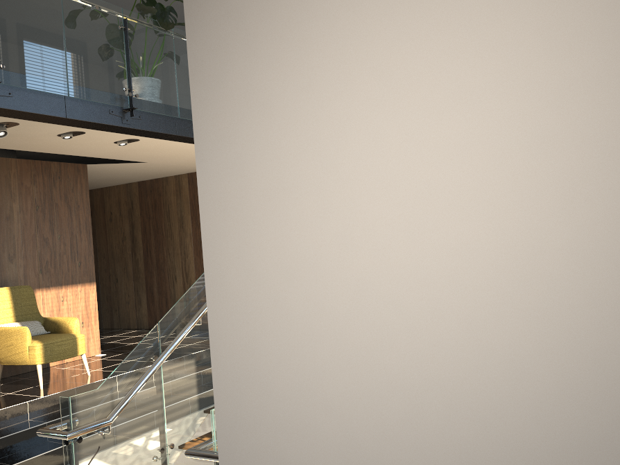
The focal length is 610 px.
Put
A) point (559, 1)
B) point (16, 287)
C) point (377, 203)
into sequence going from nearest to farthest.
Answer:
point (559, 1) → point (377, 203) → point (16, 287)

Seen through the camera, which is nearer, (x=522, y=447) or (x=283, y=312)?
(x=522, y=447)

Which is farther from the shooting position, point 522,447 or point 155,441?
point 155,441

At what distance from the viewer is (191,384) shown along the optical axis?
14.7ft

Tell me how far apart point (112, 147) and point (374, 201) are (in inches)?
294

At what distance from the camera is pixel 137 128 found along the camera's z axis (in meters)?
6.46

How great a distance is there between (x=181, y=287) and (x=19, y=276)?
11.1 ft

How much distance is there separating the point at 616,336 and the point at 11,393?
7037 millimetres

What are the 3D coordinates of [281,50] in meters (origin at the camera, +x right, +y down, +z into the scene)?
(-0.03, -0.18, 0.59)

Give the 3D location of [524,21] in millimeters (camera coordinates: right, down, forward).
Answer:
(167, -164, 480)

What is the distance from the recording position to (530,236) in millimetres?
482

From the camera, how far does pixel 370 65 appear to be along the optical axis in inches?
21.6

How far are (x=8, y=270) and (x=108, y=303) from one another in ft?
13.9

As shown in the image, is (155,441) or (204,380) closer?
(155,441)

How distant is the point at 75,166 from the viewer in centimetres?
849

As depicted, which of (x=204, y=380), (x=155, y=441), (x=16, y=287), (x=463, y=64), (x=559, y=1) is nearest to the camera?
(x=559, y=1)

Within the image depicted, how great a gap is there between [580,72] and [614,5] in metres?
0.05

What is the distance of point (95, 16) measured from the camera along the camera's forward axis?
19.7 feet

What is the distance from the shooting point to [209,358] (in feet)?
15.4

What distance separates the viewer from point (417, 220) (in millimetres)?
529

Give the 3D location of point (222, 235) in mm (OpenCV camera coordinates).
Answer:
(-91, 4, 638)

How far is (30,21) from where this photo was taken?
17.6 feet

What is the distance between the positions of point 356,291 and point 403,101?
0.17 meters
